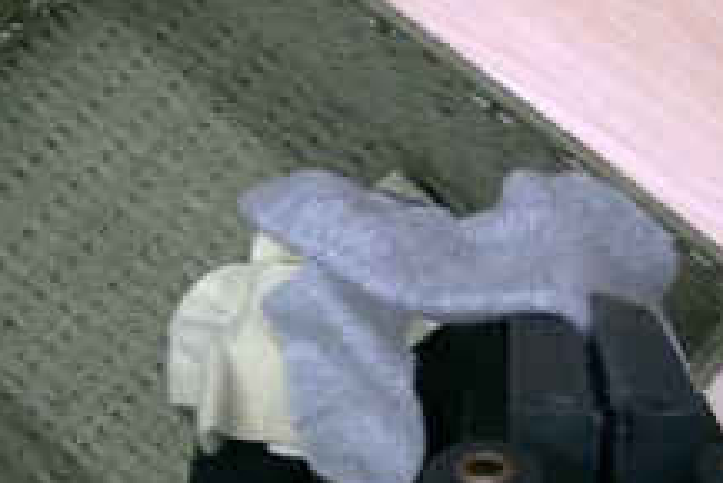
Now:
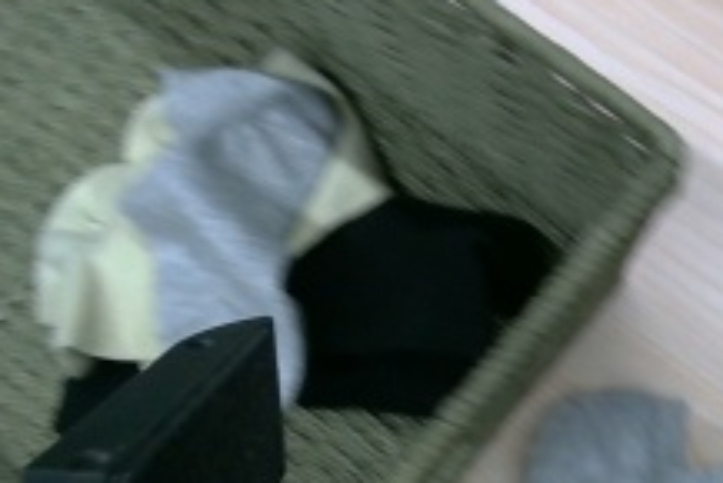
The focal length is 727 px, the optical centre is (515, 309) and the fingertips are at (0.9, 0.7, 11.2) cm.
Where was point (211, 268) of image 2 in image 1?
[342, 365]
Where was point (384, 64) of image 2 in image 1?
[488, 190]
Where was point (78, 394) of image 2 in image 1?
[208, 468]
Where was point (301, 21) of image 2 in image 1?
[408, 144]
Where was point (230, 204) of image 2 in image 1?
[362, 312]
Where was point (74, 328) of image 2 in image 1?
[215, 411]
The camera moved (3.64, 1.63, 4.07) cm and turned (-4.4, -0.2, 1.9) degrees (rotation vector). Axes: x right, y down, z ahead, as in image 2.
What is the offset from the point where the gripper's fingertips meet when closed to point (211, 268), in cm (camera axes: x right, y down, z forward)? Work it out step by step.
Same point in image 1: (342, 365)
Lens distortion: small
Without the rotation = (342, 365) rotated by (4.4, 0.2, -1.9) degrees = (346, 315)
Shift in x = 346 − 211 = 135 px
Pixels from centre = 346 − 515 = -169 px
Depth = (focal length × move right − pixels from centre × move ahead) ÷ shift = (727 × 3.64 − (-169) × 4.07) ÷ 135 = (2646.28 − (-687.83)) ÷ 135 = 3334.11 ÷ 135 = 24.7 cm
Right of the camera = (x − centre x) × depth ÷ focal length = (211 − 515) × 24.7 ÷ 727 = -10.3 cm
Down from the camera = (y − centre y) × depth ÷ focal length = (268 − 309) × 24.7 ÷ 727 = -1.4 cm
Offset = (right, down, depth) − fingertips = (-10.3, -1.4, 24.7) − (0.9, 0.7, 11.2) = (-11.2, -2.1, 13.5) cm
Would the fingertips close on that exact spot? no
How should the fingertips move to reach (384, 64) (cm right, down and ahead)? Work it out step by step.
Same point in image 1: (488, 190)
Lens distortion: small
Without the rotation = (488, 190) rotated by (4.4, 0.2, -1.9) degrees = (485, 133)
Shift in x = 485 − 384 = 101 px
Pixels from centre = 485 − 515 = -30 px
Depth = (focal length × move right − pixels from centre × move ahead) ÷ shift = (727 × 3.64 − (-30) × 4.07) ÷ 101 = (2646.28 − (-122.1)) ÷ 101 = 2768.38 ÷ 101 = 27.4 cm
Right of the camera = (x − centre x) × depth ÷ focal length = (384 − 515) × 27.4 ÷ 727 = -4.9 cm
Down from the camera = (y − centre y) × depth ÷ focal length = (64 − 309) × 27.4 ÷ 727 = -9.2 cm
Offset = (right, down, depth) − fingertips = (-4.9, -9.2, 27.4) − (0.9, 0.7, 11.2) = (-5.8, -9.9, 16.2) cm
Would the fingertips close on that exact spot? no
